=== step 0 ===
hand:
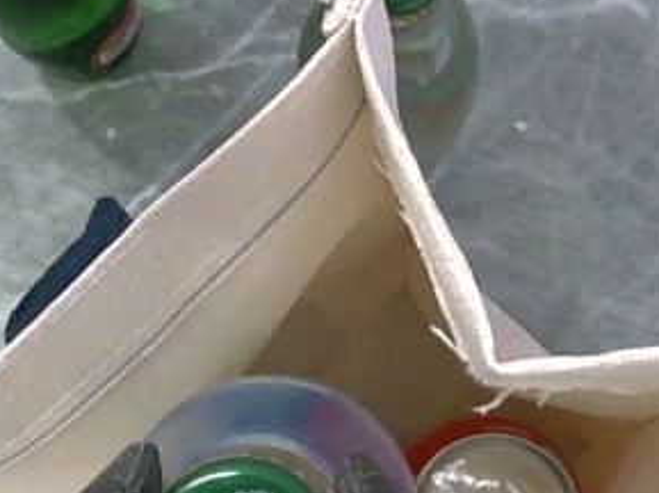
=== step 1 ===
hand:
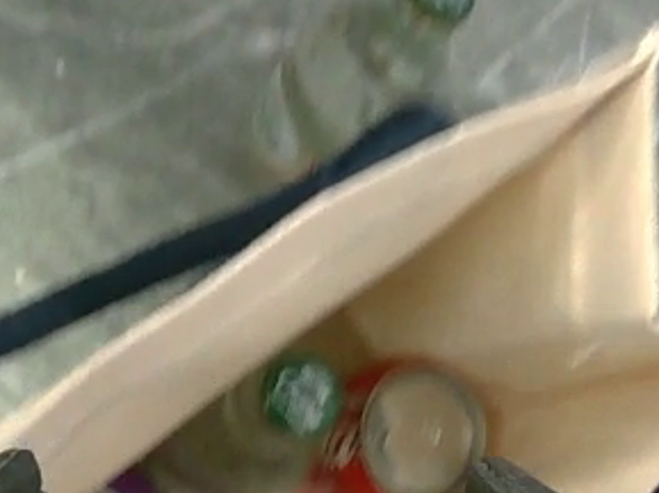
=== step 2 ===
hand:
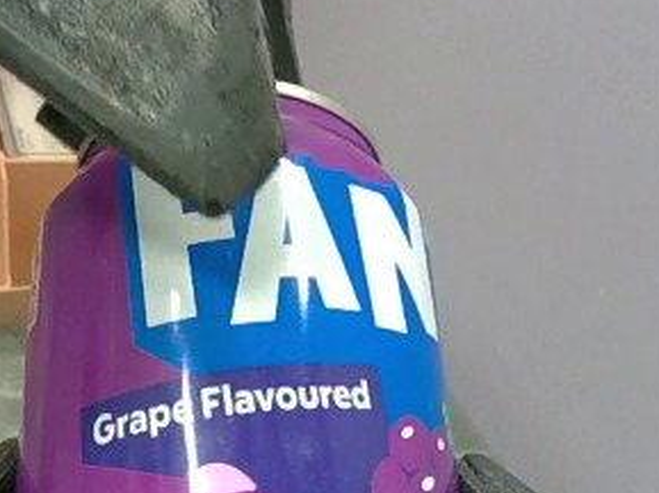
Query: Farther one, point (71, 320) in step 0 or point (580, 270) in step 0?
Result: Depth comparison of point (71, 320) in step 0 and point (580, 270) in step 0: the farther is point (580, 270) in step 0.
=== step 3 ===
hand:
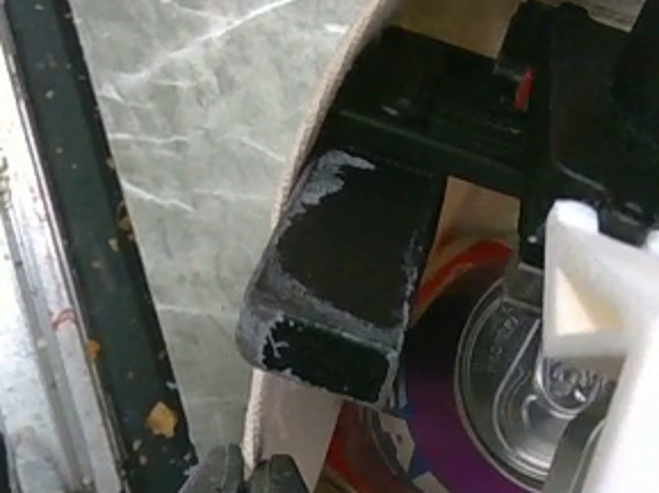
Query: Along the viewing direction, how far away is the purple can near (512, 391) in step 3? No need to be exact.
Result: The distance from the camera to the purple can near (512, 391) in step 3 comes out to 0.20 meters.
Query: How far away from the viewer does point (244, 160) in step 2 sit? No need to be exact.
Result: From the lens, point (244, 160) in step 2 is about 0.10 meters away.
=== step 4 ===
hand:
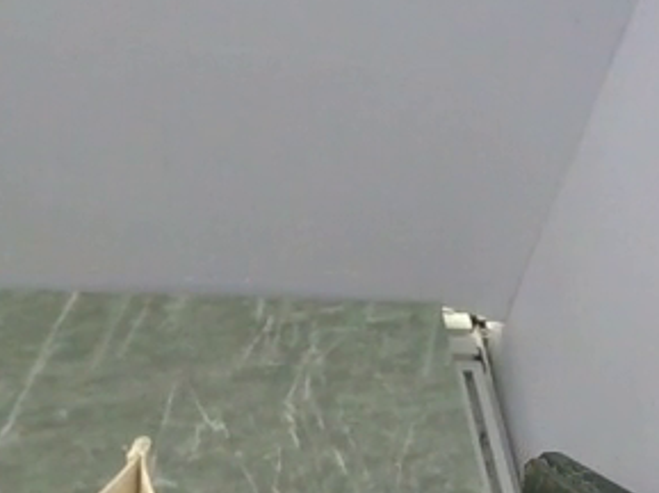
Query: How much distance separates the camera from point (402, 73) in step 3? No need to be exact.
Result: Seen from the camera, point (402, 73) in step 3 lies at a depth of 0.17 meters.
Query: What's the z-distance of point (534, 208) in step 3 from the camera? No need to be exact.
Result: The z-distance from the camera to point (534, 208) in step 3 is 0.12 meters.
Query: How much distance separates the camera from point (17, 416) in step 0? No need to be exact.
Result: Point (17, 416) in step 0 appears at a camera distance of 0.19 meters.
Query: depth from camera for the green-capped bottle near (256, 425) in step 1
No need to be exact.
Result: The distance between the lens and the green-capped bottle near (256, 425) in step 1 is 0.28 meters.
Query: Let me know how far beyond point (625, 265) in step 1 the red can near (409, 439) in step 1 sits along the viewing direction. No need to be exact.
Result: Relative to the camera, the red can near (409, 439) in step 1 is deeper than point (625, 265) in step 1 by 0.11 meters.
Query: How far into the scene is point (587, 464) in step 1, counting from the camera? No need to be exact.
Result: The image puts point (587, 464) in step 1 at a depth of 0.29 meters.
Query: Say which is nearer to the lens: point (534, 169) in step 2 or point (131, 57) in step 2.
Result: Of the two, point (534, 169) in step 2 and point (131, 57) in step 2, the one nearest the camera is point (131, 57) in step 2.
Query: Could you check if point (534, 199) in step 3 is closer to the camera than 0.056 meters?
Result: no
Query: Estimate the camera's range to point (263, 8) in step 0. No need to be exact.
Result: Measured from the camera, point (263, 8) in step 0 is 0.44 meters away.
